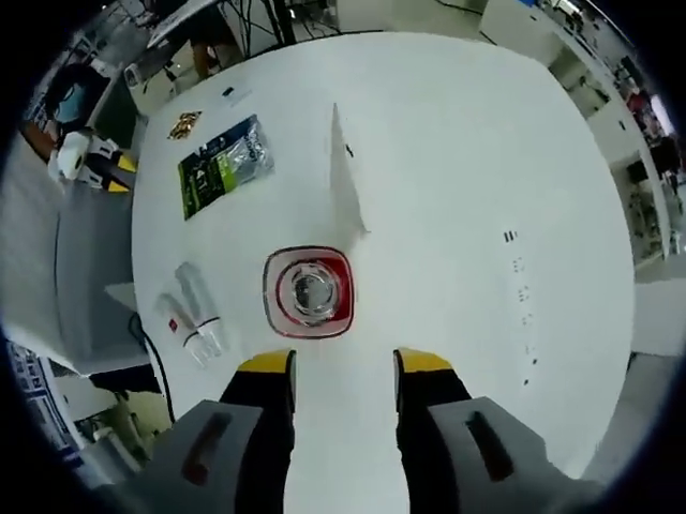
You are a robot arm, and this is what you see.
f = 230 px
The distance of the narrow white wedge @ (345, 171) from the tubes @ (197, 299) is about 0.241 meters.
The spot at (329, 240) lies at roughly 0.259 meters from the camera.
The distance of the spot at (513, 328) from the spot at (445, 218) is about 0.182 meters.
In this image, the depth of the narrow white wedge @ (345, 171) is roughly 0.268 meters.
The spot at (329, 240) lies at a distance from the spot at (385, 74) of about 0.299 meters.
The estimated depth of the tubes @ (197, 299) from the camera is 0.230 meters.
The spot at (385, 74) is at a depth of 0.288 meters.
